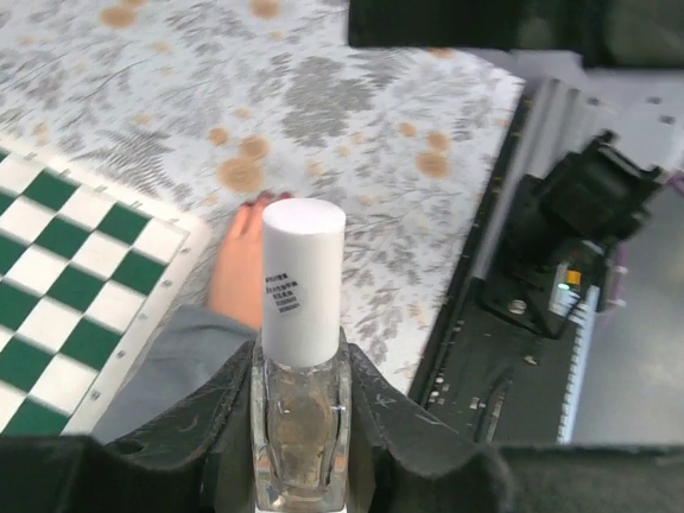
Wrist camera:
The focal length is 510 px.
width of the white cap in scene = 1.4 cm.
closer: the white cap or the floral cloth = The white cap.
depth at the bottle = 10.4 cm.
